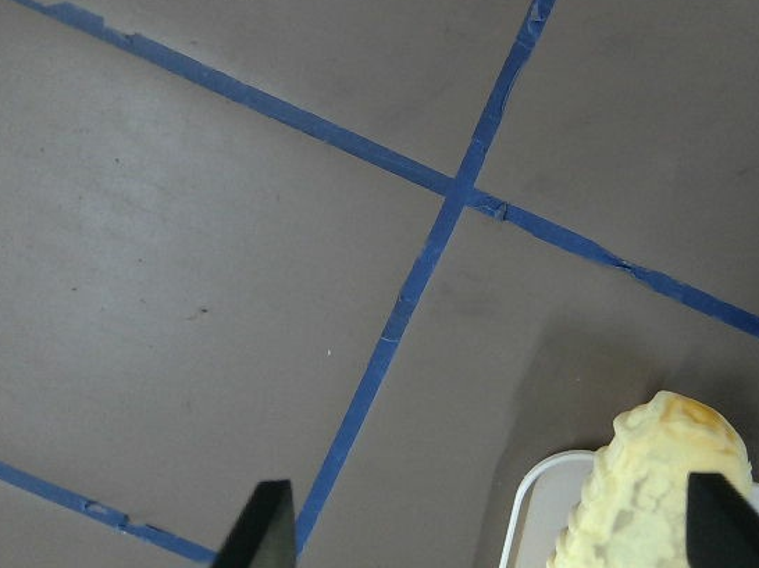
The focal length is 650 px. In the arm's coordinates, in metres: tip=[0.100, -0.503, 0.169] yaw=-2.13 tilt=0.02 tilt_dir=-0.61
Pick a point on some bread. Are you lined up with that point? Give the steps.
Bread: pixel (659, 507)
Where the gripper would land: (462, 337)
Gap right in the image ≈ 0.085 m
Gap up in the image ≈ -0.068 m
Image right, in the arm's axes = (cos(yaw), sin(yaw)) = (cos(-2.13), sin(-2.13)) = (-0.531, -0.848)
Image up, in the arm's axes = (-sin(yaw), cos(yaw)) = (0.848, -0.531)
Move = gap right × image right + gap up × image up = 0.085 × (-0.531, -0.848) + (-0.068) × (0.848, -0.531) = (-0.103, -0.036) m
Goal = tip + move = (0.100, -0.503) + (-0.103, -0.036) = (-0.003, -0.539) m
Distance to move = √((-0.103)² + (-0.036)²) = 0.109 m
Lined up (within 0.02 m)? 0.109 ≥ 0.02, so no
